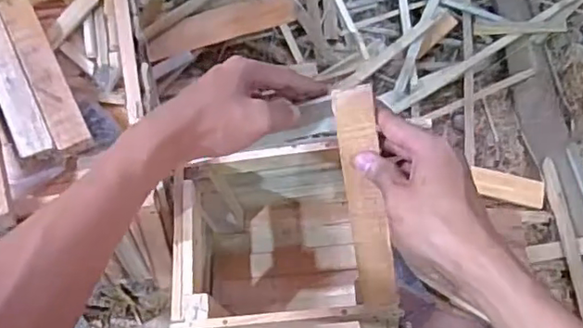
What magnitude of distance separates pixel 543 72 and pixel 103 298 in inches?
28.99

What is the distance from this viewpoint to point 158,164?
1.159ft

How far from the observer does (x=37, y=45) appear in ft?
1.79

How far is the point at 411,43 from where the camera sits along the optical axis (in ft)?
3.02

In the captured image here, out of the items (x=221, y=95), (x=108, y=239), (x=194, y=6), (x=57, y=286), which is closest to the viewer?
(x=57, y=286)

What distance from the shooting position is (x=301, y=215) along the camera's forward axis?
2.284ft

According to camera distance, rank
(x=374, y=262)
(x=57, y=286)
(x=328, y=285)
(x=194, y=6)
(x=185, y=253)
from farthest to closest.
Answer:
(x=194, y=6)
(x=328, y=285)
(x=185, y=253)
(x=374, y=262)
(x=57, y=286)

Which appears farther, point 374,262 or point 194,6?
point 194,6

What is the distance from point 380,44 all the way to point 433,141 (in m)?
0.56

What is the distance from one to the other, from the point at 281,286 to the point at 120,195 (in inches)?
14.61

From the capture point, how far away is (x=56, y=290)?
28.0 centimetres

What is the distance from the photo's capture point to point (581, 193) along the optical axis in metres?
0.83

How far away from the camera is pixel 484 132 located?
89.2 centimetres

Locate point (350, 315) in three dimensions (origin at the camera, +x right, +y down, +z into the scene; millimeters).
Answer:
(51, 130, 502)

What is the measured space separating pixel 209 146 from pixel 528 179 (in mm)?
609

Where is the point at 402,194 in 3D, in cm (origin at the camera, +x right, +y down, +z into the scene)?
(7.4, 2.0, 39.4)

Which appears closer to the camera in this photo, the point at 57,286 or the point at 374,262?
the point at 57,286

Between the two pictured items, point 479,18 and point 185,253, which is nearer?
point 185,253

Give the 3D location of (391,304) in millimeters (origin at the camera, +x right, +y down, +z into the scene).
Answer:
(83, 116, 484)

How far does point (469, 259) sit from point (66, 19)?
45.4cm

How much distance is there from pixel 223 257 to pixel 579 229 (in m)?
0.49

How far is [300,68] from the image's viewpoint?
0.94 metres

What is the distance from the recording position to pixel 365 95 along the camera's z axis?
431 mm
